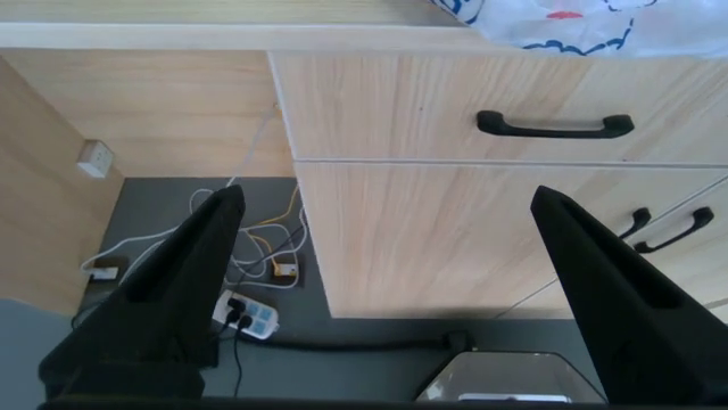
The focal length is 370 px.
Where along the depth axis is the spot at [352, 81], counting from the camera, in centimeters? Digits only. 28.1
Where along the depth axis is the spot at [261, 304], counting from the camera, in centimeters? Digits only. 100.9
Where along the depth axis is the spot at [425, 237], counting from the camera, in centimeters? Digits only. 52.8
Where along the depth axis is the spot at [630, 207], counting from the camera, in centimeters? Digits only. 45.4
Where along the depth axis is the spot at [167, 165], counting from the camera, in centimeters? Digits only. 112.4
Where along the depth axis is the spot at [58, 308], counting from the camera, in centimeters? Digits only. 94.4
